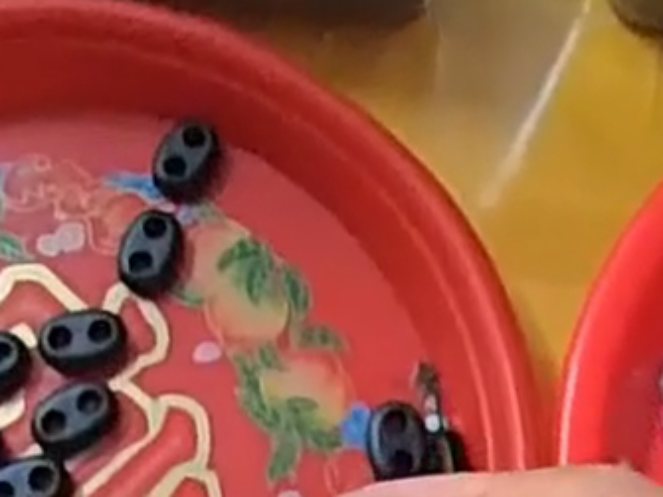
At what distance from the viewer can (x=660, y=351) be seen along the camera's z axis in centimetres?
35.2

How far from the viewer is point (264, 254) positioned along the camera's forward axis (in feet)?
1.200

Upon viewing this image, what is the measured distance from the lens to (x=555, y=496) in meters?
0.232

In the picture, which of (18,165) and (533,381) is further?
(18,165)

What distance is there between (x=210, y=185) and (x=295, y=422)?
0.226 feet

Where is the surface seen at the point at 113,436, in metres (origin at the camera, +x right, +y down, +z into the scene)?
(-0.055, 0.047, 0.345)

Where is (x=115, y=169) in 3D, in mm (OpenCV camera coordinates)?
(-58, -21, 376)

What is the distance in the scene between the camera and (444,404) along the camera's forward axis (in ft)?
1.154

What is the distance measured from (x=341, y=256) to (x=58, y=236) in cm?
7.5

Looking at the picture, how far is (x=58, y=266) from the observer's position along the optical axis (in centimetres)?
36.3

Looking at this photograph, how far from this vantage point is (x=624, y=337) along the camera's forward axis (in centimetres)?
34.2

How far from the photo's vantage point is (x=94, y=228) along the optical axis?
1.206 ft

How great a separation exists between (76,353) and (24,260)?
0.105 feet

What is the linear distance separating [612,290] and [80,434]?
13.6 cm

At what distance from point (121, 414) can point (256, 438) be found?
3.4 centimetres

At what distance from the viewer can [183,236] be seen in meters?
0.364

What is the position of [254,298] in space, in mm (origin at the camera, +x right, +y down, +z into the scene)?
(-20, 13, 361)

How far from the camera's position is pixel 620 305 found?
34.3cm

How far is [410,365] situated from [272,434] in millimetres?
40
